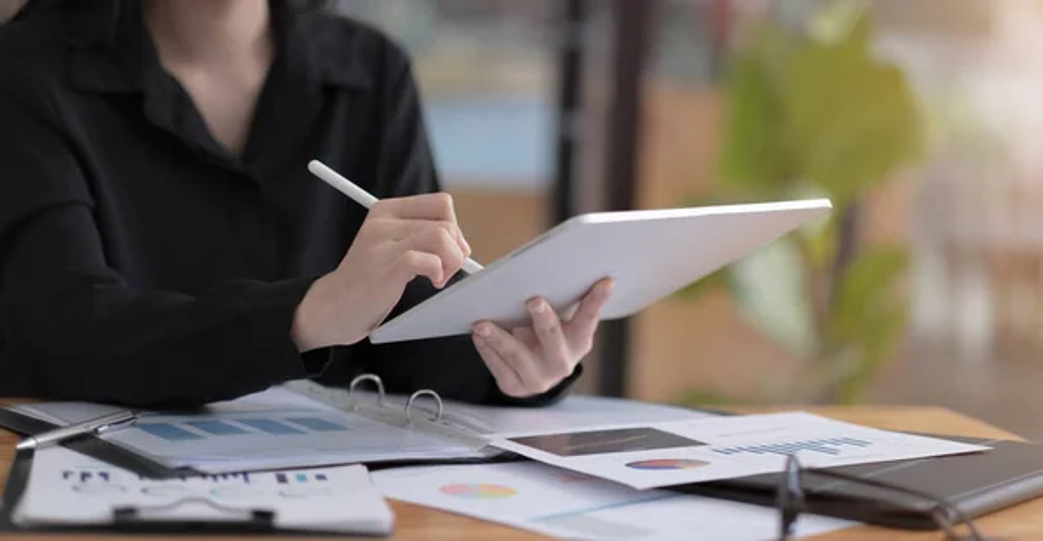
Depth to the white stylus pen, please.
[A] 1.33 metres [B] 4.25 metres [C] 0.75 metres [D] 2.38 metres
A

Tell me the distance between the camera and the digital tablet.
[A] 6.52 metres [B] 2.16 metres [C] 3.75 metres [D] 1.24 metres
D

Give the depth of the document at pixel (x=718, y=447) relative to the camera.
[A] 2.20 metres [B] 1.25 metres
B

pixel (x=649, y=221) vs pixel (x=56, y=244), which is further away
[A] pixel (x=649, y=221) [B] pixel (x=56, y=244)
B

